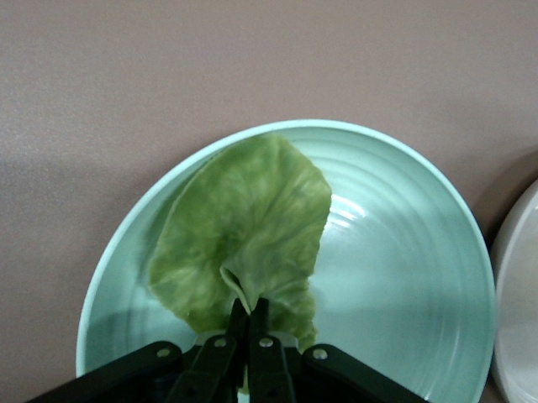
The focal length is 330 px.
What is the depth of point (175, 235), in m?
0.14
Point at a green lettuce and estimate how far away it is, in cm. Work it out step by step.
Location: (239, 237)
Edges: (231, 306), (250, 137)
Size in the image = sqrt((250 - 231)**2 + (306 - 137)**2) = 170 px
Real size ~ 7.5 cm
Depth = focal length * real size / size in the image = 330 * 7.5 / 170 = 14.6 cm
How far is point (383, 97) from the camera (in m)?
0.18
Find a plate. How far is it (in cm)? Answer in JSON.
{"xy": [402, 279], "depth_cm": 17.3}
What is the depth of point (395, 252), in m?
0.17
